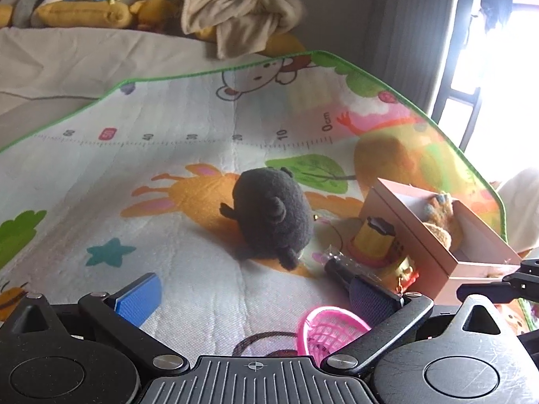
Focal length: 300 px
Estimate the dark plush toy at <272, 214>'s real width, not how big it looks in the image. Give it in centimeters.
approx. 6.5 centimeters
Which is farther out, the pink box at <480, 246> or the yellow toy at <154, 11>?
the yellow toy
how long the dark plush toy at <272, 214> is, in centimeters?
approx. 9.2 centimeters
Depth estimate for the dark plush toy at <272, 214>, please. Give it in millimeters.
approx. 237 millimeters
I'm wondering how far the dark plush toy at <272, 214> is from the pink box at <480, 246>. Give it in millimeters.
approx. 375 millimeters
